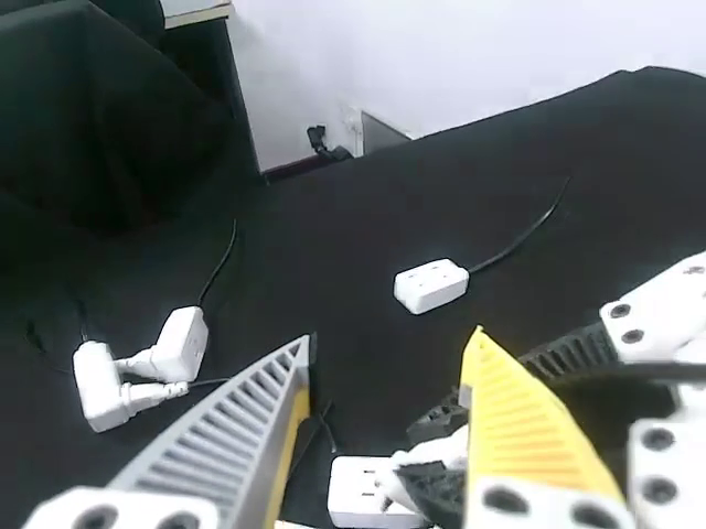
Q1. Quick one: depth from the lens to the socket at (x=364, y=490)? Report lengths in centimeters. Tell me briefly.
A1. Approximately 25.1 centimetres.

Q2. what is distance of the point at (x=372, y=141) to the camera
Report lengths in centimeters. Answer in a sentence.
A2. It's about 121.9 centimetres away.

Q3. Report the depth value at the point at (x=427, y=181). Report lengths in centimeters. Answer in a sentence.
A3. That's 48.9 centimetres.

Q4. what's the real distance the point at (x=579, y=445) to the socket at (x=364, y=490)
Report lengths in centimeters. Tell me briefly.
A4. About 18.7 centimetres apart.

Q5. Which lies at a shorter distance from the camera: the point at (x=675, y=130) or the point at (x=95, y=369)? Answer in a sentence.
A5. That's the point at (x=95, y=369).

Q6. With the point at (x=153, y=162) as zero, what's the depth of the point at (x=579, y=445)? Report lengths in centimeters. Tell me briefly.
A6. Around -42.9 centimetres, I think.

